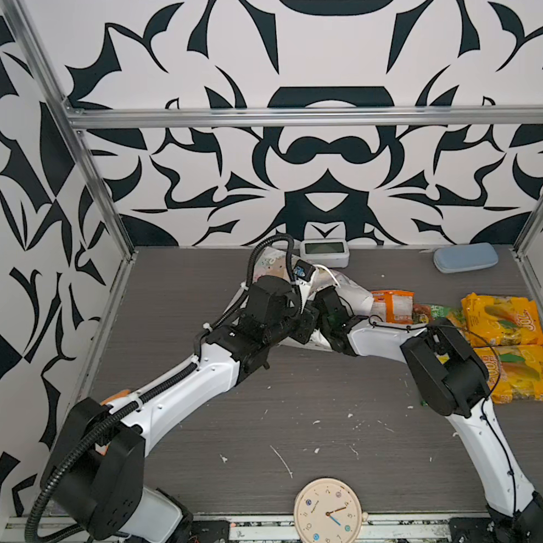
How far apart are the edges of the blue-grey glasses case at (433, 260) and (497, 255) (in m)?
0.186
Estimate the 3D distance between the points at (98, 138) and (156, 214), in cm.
24.5
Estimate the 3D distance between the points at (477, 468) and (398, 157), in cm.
73.7
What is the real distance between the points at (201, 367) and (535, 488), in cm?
56.4
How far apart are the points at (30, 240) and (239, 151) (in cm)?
50.4
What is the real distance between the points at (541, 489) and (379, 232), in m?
0.777
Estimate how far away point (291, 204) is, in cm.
117.0
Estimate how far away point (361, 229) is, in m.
1.233
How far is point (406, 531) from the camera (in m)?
0.768
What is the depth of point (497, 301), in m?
1.043
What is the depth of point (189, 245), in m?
1.283
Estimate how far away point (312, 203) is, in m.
1.172
